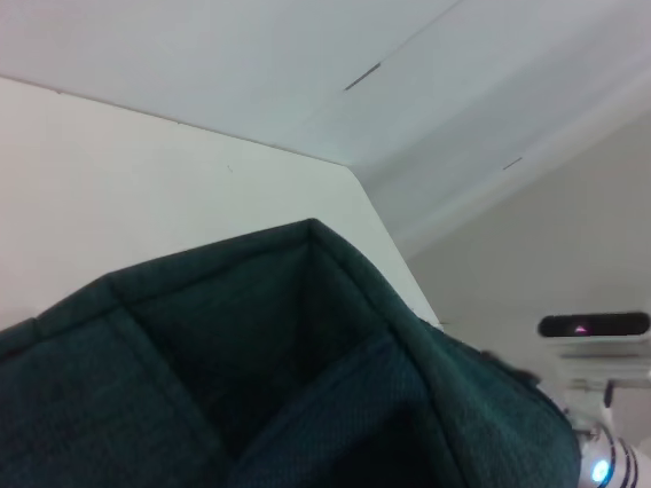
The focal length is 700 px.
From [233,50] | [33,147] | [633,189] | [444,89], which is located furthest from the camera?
[633,189]

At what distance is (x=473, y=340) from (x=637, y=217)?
42.2 cm

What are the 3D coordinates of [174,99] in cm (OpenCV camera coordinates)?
(-12.2, -11.7, 56.4)

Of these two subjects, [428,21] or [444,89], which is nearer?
[428,21]

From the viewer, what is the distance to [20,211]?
40.2 cm

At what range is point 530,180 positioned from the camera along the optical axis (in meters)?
1.467

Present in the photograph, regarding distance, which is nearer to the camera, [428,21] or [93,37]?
[93,37]

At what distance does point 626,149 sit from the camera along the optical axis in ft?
4.620

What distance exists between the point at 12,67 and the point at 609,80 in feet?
2.976

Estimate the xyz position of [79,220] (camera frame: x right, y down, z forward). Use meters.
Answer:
(-0.153, -0.015, 0.438)

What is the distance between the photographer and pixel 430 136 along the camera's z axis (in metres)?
0.941

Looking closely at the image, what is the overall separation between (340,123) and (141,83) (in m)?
0.288

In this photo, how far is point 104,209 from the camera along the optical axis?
1.524 ft

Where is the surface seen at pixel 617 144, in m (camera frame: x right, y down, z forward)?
(0.587, -0.200, 1.415)

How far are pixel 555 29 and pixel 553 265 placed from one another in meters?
0.776

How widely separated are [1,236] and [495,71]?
24.26 inches

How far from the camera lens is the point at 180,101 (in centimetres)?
57.3

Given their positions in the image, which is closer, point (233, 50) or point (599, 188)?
point (233, 50)

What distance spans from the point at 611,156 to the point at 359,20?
3.313ft

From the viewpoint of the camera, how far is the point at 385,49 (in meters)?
0.646

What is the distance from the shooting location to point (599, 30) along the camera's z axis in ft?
2.822

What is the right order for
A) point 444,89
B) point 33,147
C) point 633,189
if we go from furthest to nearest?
1. point 633,189
2. point 444,89
3. point 33,147

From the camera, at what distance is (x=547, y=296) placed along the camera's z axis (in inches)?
58.34
